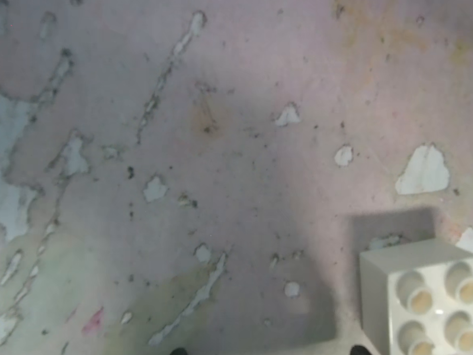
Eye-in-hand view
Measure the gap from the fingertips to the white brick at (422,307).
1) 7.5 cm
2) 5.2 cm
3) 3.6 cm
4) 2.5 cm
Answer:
2
